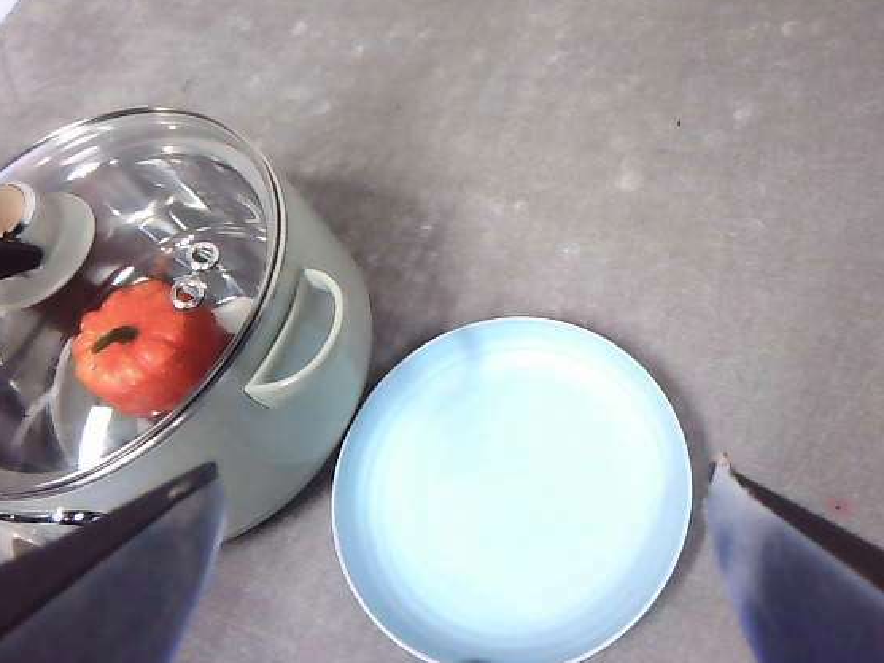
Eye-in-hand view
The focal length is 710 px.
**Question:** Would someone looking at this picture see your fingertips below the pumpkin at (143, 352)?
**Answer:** yes

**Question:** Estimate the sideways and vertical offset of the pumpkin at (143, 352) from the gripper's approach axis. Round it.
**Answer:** 18 cm to the left, 8 cm down

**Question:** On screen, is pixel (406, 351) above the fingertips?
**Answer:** yes

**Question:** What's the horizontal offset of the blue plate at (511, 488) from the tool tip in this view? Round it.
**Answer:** 3 cm to the right

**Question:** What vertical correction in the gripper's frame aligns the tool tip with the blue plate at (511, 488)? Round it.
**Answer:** 15 cm down

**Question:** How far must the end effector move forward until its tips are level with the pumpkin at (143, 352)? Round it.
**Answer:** roughly 25 cm

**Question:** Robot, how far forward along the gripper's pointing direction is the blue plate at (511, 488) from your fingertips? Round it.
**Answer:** roughly 24 cm

